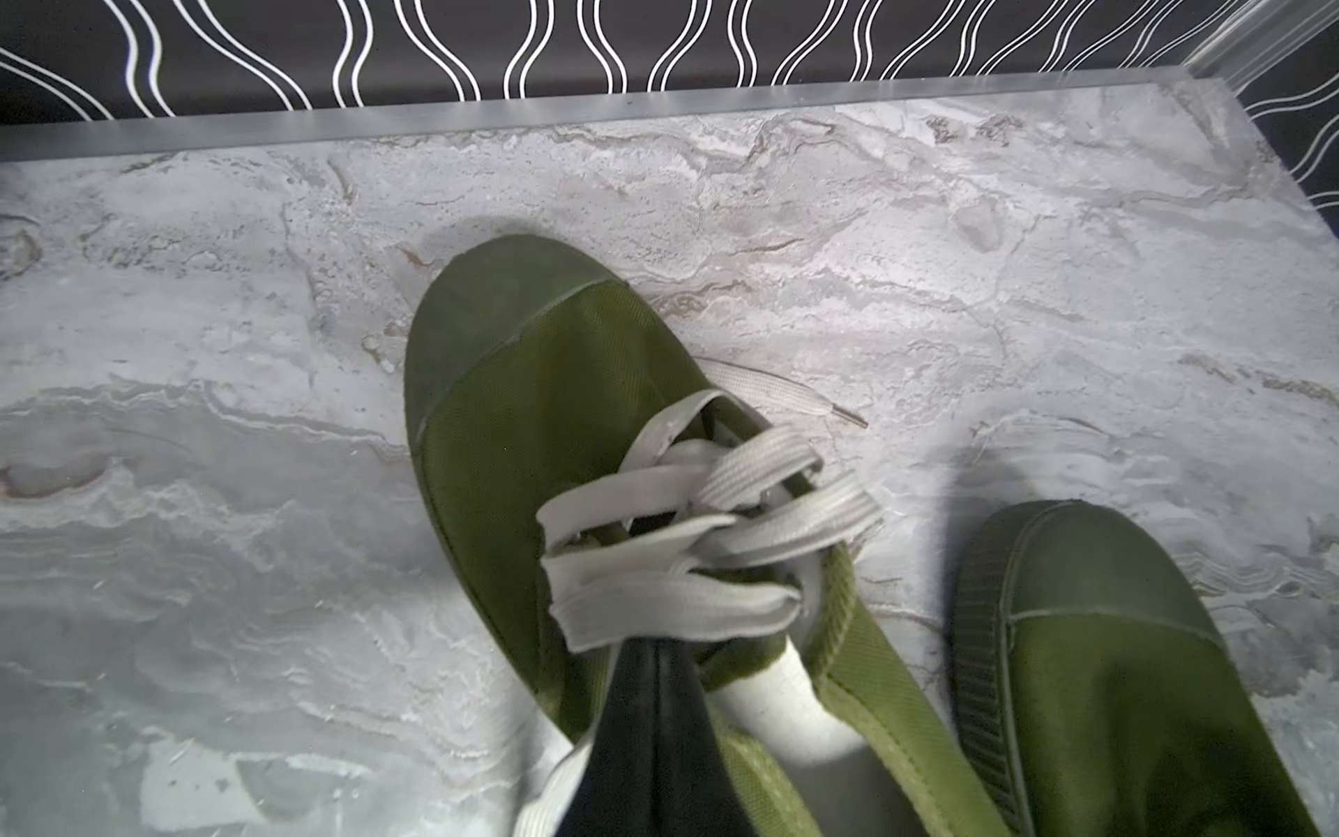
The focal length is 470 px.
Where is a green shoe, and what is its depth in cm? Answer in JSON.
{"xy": [551, 376], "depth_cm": 14.9}
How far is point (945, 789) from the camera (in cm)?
11.8
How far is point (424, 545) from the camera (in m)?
0.164
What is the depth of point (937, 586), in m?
0.192
